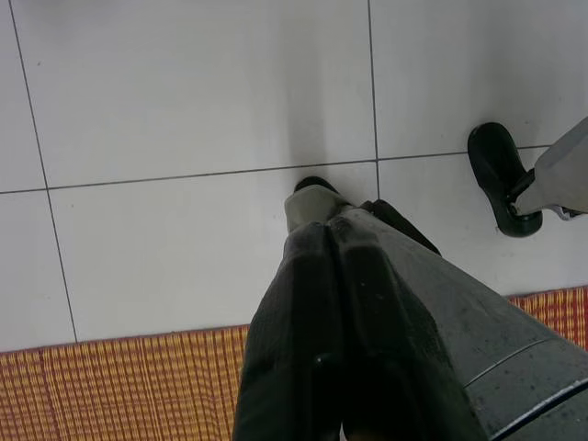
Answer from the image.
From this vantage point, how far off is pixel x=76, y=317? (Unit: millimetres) 680 millimetres
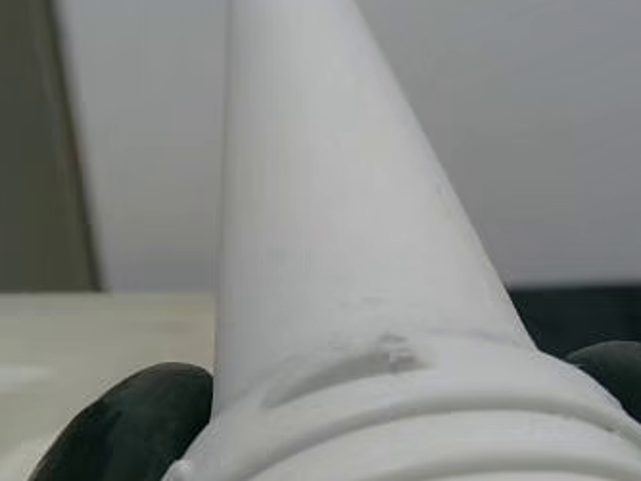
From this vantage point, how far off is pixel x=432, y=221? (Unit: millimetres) 82 millimetres
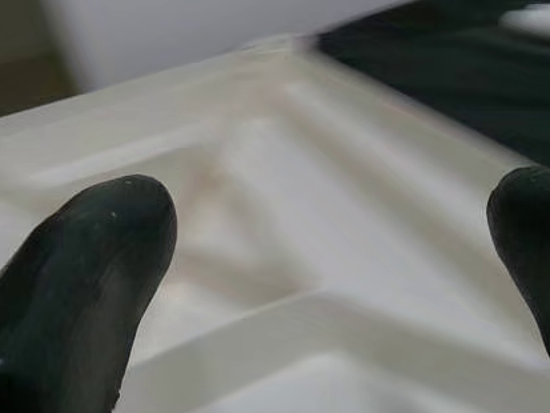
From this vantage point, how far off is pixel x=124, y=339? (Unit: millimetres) 82 millimetres
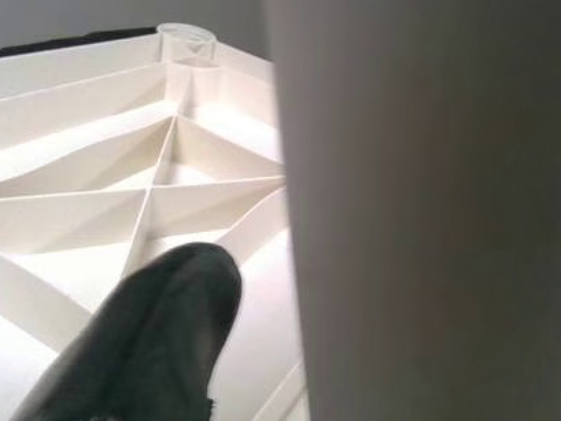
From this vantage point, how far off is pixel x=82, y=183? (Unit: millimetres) 287 millimetres
